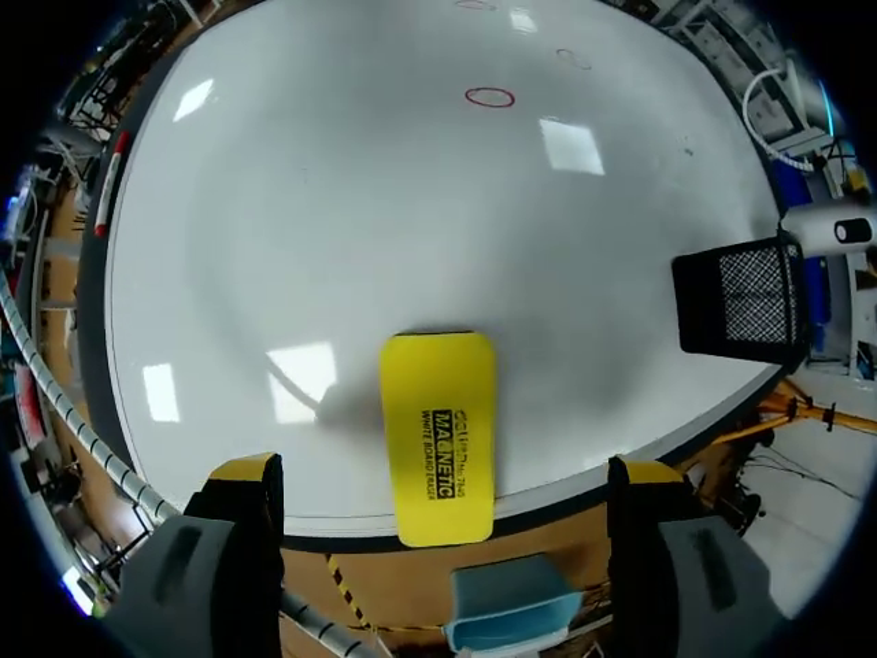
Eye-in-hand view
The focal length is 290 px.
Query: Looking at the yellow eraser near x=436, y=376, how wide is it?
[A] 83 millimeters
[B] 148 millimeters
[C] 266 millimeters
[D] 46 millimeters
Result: [D]
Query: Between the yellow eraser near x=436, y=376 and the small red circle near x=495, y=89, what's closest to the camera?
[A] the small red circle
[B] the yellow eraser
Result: [B]
